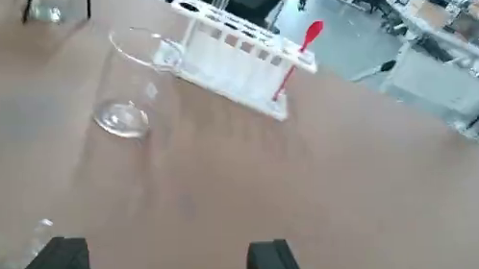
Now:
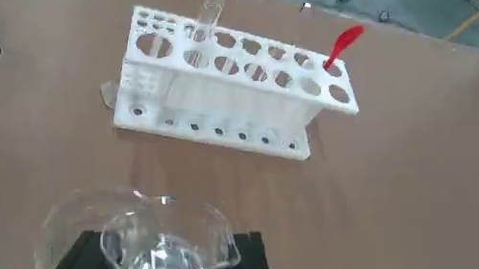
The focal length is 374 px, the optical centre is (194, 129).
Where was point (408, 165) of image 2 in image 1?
[367, 152]
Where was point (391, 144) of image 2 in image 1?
[356, 139]
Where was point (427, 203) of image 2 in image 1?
[379, 175]
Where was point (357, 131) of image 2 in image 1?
[328, 124]
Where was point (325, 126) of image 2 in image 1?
[303, 113]
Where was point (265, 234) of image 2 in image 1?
[244, 142]
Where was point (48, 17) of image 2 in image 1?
[122, 14]
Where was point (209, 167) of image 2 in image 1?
[211, 102]
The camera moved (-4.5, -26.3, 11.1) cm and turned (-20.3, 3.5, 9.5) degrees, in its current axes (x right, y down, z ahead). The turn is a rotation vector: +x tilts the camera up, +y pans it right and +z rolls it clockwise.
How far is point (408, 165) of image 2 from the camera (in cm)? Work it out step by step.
Match in image 1: (367, 152)
Lens distortion: small
Corrected for the turn = (367, 152) rotated by (20.3, -3.5, -9.5) degrees = (339, -11)
Parallax in y = -11 - 165 = -176 px
Pixels from centre = -11 - 129 = -140 px
Depth = (focal length * move down - pixels from centre * move ahead) / parallax = (374 * (-26.3) - (-140) * 11.1) / (-176) = (-9836.2 - (-1554)) / (-176) = -8282.2 / (-176) = 47.1 cm
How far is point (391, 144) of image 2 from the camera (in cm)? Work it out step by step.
Match in image 1: (356, 139)
Lens distortion: small
Corrected for the turn = (356, 139) rotated by (20.3, -3.5, -9.5) degrees = (327, -23)
Parallax in y = -23 - 144 = -167 px
Pixels from centre = -23 - 129 = -152 px
Depth = (focal length * move down - pixels from centre * move ahead) / parallax = (374 * (-26.3) - (-152) * 11.1) / (-167) = (-9836.2 - (-1687.2)) / (-167) = -8149 / (-167) = 48.8 cm
